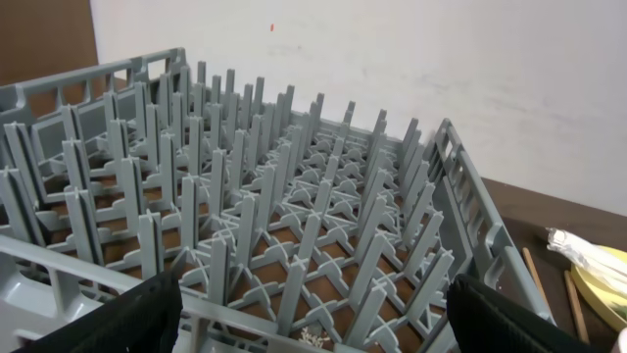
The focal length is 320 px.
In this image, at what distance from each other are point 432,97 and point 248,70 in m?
0.337

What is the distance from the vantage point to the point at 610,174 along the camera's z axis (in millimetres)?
560

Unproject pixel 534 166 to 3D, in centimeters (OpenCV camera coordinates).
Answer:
(40.0, -1.9, 57.7)

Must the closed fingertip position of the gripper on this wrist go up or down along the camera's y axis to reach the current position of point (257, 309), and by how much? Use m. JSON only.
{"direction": "down", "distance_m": 0.075}

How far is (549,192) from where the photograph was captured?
23.42 inches

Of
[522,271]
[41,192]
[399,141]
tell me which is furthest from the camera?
[399,141]

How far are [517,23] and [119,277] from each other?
1.966 ft

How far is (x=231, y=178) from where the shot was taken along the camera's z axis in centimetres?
38.1

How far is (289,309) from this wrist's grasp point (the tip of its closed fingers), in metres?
0.138

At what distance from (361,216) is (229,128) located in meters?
0.248

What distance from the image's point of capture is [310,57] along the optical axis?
562 millimetres

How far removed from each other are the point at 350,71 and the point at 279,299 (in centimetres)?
42.2

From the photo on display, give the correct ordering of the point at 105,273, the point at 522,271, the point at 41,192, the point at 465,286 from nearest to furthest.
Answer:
1. the point at 465,286
2. the point at 105,273
3. the point at 522,271
4. the point at 41,192

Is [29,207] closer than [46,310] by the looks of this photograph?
No

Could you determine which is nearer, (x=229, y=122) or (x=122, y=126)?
(x=122, y=126)

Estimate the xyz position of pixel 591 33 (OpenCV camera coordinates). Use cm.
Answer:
(41.6, -21.5, 47.5)

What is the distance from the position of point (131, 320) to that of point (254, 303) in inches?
8.11

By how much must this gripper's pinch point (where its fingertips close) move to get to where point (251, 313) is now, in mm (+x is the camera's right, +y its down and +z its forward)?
(-51, 77, 161)

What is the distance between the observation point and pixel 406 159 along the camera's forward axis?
0.507m

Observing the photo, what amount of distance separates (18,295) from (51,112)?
0.243 meters

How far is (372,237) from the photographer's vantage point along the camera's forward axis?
249 mm

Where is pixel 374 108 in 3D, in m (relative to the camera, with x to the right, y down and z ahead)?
(0.108, -0.125, 0.582)

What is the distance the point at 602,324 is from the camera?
336mm

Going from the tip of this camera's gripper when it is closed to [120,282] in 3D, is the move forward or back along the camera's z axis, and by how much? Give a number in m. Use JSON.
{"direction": "forward", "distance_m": 0.067}

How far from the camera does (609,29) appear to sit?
0.469 metres

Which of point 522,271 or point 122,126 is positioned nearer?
point 522,271

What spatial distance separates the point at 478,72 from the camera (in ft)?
1.723
